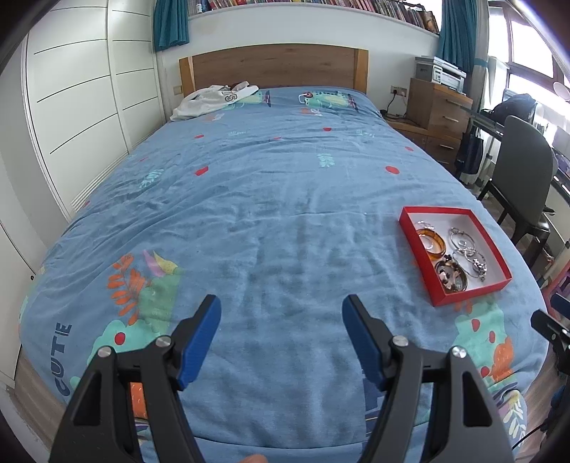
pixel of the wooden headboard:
(274, 69)
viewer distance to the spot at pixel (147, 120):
136.2 centimeters.
